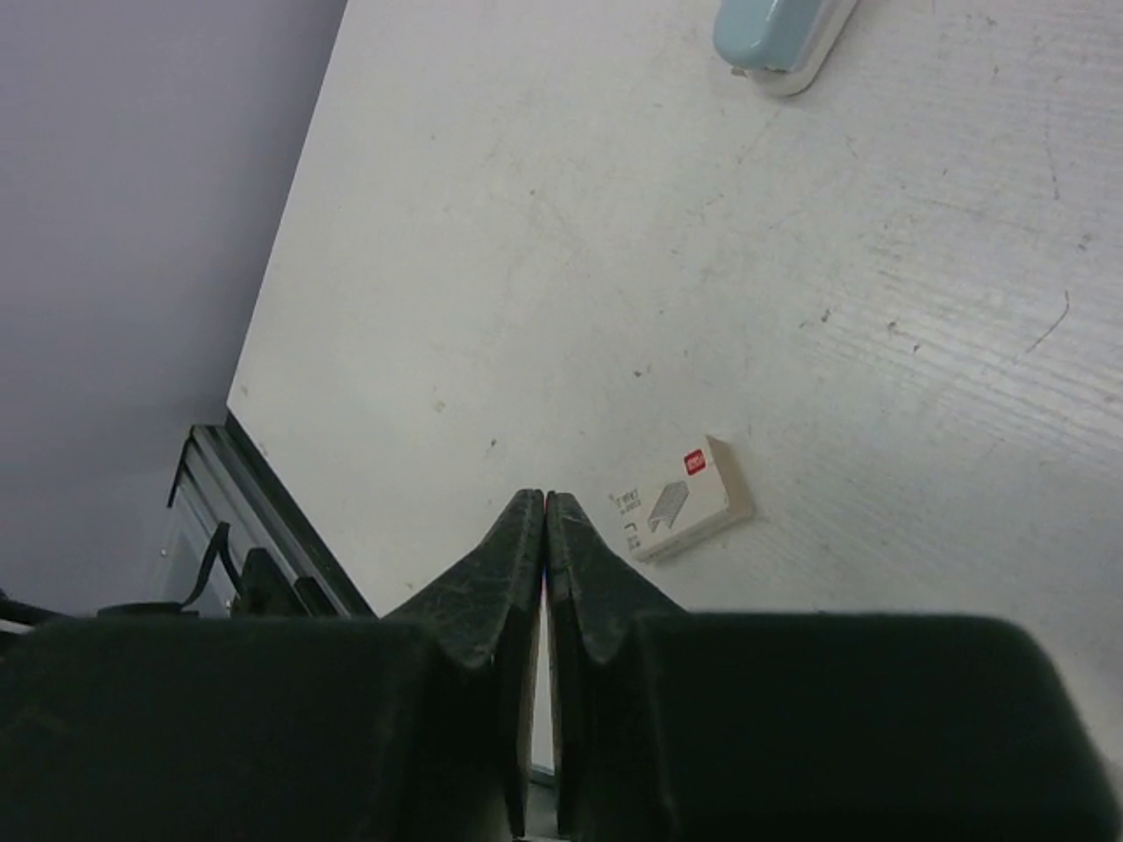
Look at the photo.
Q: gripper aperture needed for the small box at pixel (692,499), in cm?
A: around 3.1 cm
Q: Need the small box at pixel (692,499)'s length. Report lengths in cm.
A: around 5.2 cm
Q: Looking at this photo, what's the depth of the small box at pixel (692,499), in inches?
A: around 10.2 in
